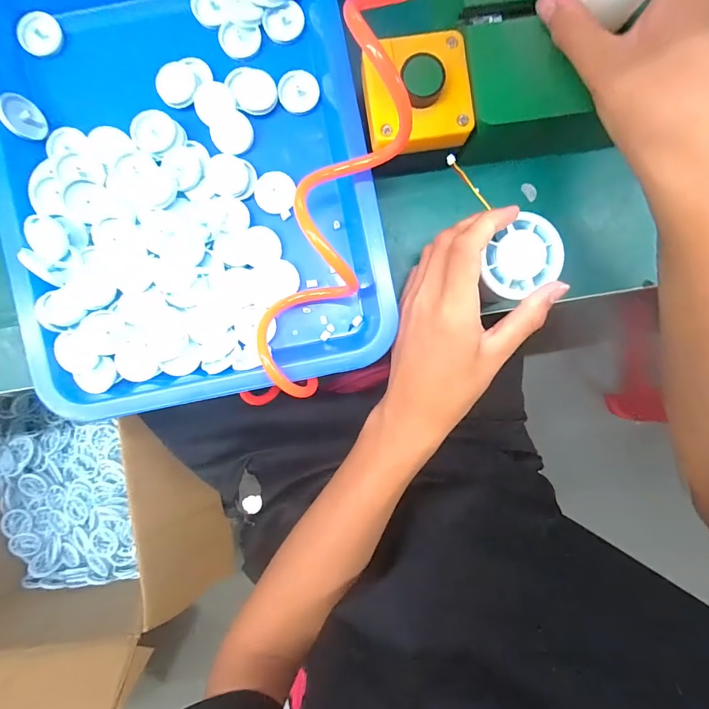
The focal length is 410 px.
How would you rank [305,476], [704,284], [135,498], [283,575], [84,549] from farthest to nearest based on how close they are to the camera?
[84,549] > [135,498] > [305,476] > [283,575] > [704,284]

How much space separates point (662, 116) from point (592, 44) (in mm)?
60

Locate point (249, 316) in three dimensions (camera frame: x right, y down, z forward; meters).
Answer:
(-0.080, -0.029, 0.310)

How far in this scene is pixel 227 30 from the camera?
0.305 meters

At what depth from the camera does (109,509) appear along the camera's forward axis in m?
0.806

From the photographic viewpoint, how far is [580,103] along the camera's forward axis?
0.257 metres

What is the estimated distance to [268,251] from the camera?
31.4 centimetres

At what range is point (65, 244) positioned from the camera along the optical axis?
287mm

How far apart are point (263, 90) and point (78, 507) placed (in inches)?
34.69

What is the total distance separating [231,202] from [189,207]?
31 millimetres

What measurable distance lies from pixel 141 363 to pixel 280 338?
4.04 inches

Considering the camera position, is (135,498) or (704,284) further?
(135,498)

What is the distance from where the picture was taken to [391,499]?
11.74 inches

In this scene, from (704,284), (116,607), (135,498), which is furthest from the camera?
(116,607)

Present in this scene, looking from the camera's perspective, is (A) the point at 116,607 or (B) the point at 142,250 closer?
(B) the point at 142,250

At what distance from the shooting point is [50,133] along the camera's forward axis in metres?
0.312

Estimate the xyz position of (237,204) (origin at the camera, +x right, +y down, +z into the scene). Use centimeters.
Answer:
(-8.9, -11.4, 30.9)

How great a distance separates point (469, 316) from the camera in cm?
25.3

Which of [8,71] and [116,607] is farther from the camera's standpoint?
[116,607]

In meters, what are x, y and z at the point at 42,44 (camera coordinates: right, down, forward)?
(-0.241, -0.239, 0.310)

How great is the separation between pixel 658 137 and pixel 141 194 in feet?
1.082

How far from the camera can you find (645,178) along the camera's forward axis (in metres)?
0.239

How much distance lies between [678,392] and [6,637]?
1.239 meters
